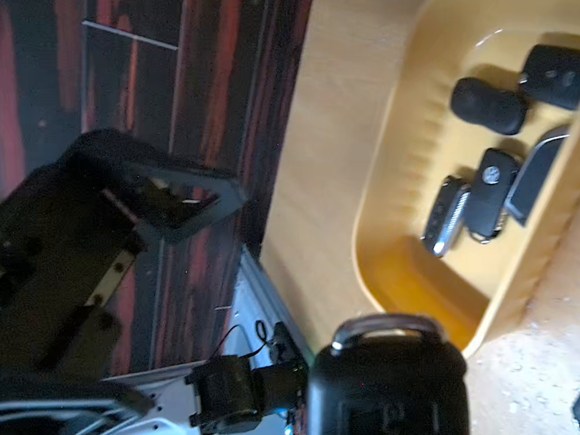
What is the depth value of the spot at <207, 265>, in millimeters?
823mm
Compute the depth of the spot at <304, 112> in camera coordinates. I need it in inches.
23.4in
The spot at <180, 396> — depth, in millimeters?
488mm
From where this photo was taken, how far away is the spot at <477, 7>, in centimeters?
28.2cm
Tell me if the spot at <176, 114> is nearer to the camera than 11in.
no
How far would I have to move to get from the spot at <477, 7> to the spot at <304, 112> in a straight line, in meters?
0.333m
